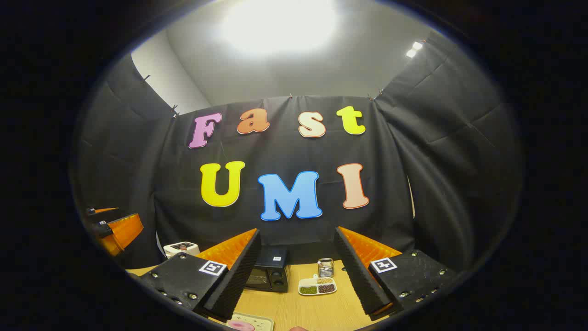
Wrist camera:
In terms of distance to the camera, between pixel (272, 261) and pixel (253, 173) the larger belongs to pixel (253, 173).
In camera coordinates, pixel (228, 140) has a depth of 899 mm.
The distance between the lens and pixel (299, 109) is 975 mm.
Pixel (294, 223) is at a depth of 750 mm.
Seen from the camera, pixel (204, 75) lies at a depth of 1612 mm.
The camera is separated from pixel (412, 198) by 710 mm.
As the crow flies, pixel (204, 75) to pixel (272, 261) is 2847 mm.
